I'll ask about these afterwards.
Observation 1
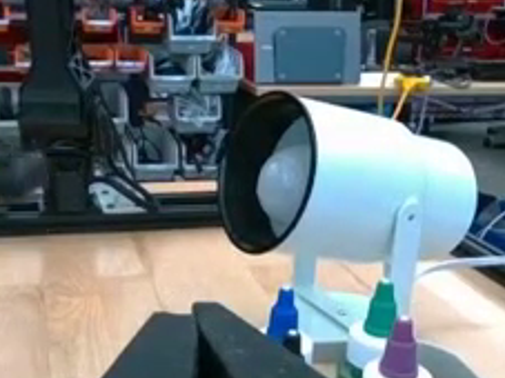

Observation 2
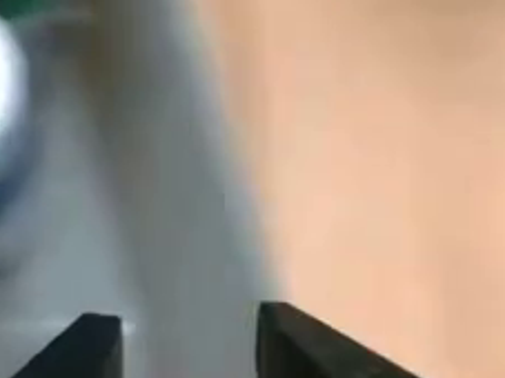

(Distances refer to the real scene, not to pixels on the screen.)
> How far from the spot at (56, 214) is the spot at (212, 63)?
roughly 0.067m
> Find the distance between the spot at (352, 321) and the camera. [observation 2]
About 0.213m from the camera.
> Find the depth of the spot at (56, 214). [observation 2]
Roughly 0.193m from the viewpoint.
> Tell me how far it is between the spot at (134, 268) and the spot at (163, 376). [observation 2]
They're about 0.030m apart.
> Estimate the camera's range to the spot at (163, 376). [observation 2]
About 0.190m from the camera.
